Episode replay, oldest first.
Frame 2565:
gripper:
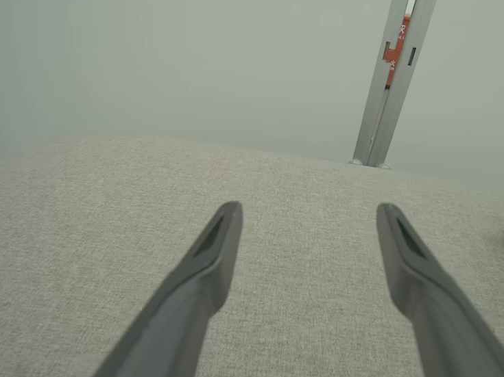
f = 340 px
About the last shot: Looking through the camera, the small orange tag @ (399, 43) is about 638 millimeters away.
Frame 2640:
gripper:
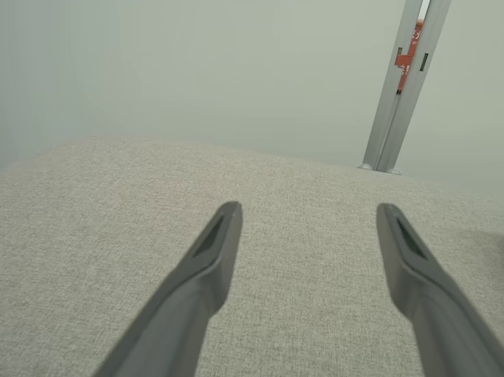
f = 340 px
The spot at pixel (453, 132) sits 692 millimeters from the camera.
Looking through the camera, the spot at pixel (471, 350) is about 55 millimeters away.
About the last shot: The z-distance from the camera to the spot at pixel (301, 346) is 209 millimeters.
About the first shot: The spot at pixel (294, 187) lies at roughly 372 millimeters from the camera.
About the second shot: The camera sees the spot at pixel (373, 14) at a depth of 616 millimeters.
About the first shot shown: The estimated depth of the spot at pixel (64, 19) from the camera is 722 millimeters.
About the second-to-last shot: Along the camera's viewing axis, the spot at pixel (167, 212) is 318 millimeters out.
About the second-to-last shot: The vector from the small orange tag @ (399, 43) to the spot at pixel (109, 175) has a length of 587 millimeters.
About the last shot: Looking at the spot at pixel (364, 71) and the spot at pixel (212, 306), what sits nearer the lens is the spot at pixel (212, 306).
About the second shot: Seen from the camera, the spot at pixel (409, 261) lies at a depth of 75 millimeters.
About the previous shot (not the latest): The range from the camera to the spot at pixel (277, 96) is 729 millimeters.
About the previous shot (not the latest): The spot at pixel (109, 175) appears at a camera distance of 375 millimeters.
